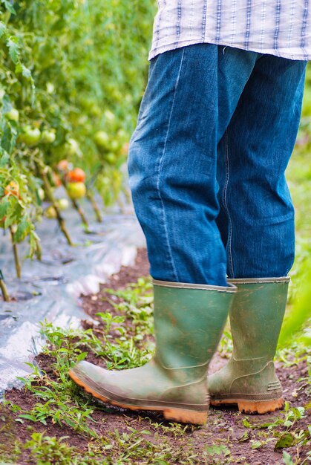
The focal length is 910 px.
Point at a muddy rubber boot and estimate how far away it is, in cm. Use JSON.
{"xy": [171, 356], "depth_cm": 188.7}
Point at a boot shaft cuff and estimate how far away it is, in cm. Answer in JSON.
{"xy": [195, 286], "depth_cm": 183.3}
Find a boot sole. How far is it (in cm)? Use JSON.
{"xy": [165, 410], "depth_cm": 192.4}
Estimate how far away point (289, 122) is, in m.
2.015
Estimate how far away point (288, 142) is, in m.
2.036
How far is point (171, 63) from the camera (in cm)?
179.5
